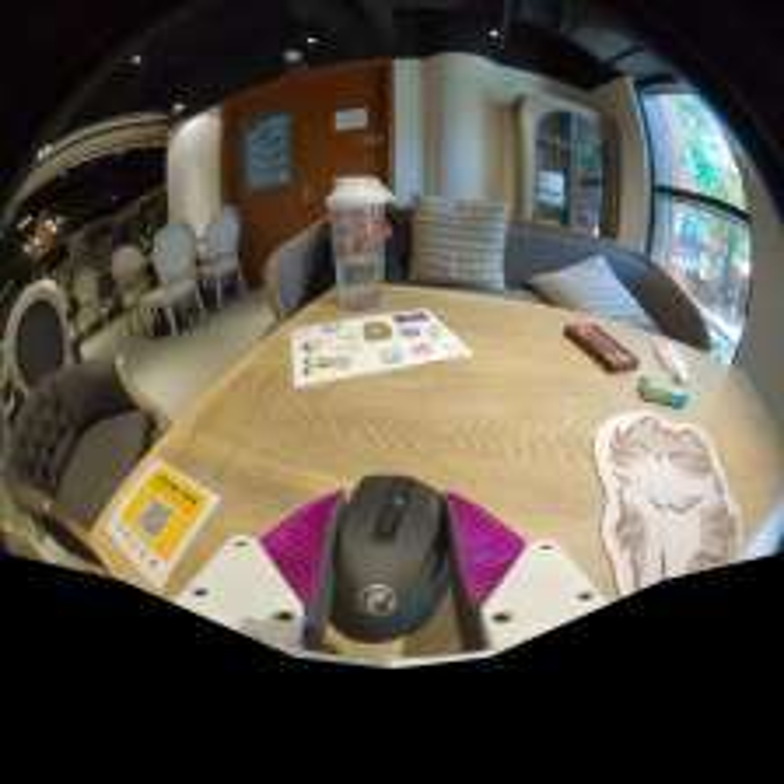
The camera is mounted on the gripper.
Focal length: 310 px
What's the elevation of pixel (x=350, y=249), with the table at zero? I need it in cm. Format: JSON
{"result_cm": 10.6}

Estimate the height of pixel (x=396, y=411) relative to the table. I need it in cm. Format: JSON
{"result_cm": 0.0}

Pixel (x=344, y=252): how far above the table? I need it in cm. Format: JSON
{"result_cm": 10.1}

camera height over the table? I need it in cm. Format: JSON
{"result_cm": 19.2}

